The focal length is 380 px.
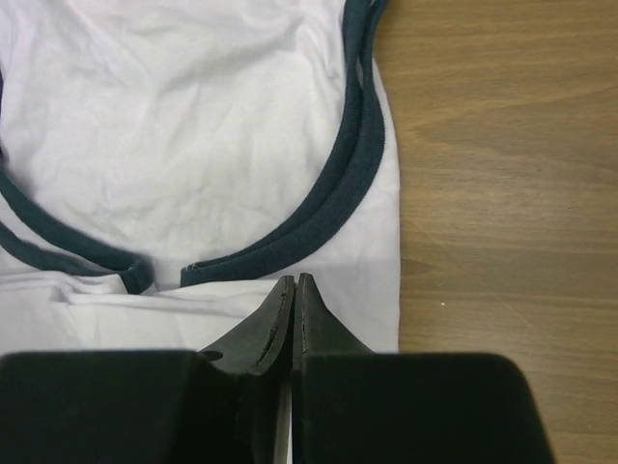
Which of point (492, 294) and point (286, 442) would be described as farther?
point (492, 294)

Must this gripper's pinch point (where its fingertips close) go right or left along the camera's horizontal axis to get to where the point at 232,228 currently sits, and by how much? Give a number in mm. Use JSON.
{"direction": "left", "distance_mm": 40}

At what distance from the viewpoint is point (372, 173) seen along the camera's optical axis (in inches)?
7.67

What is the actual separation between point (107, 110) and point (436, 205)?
0.660 ft

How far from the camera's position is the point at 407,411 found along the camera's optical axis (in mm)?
30

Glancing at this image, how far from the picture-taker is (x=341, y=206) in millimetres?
198

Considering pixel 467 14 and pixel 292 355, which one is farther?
pixel 467 14

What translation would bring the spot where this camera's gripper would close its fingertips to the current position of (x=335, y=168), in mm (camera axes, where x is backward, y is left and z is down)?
(-45, -18, -53)

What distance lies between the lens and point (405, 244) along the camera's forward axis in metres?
0.206

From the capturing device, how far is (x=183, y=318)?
219 mm

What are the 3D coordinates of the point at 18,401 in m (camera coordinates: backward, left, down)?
(-0.031, 0.024, 0.014)

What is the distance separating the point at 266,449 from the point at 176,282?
178 millimetres

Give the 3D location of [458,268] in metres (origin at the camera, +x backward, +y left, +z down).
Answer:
(-0.202, -0.078, 0.018)

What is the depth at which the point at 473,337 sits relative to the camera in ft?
0.669

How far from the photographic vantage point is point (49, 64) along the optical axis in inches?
9.28

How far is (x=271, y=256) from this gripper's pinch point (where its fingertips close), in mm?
60

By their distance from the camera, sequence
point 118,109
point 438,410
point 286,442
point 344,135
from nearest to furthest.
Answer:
point 438,410 < point 286,442 < point 344,135 < point 118,109

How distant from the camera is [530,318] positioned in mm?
198

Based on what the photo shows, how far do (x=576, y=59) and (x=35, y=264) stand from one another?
324mm

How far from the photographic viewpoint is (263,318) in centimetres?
9.9

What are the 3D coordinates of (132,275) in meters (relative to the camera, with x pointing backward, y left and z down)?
(-0.216, 0.101, 0.023)

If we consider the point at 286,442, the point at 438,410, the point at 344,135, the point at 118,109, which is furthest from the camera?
the point at 118,109

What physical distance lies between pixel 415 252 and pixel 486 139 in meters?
0.068

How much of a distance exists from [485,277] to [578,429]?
9.4 centimetres

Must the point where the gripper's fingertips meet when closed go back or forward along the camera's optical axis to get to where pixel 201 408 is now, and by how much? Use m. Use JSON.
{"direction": "back", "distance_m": 0.114}

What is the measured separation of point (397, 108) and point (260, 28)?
0.288 feet
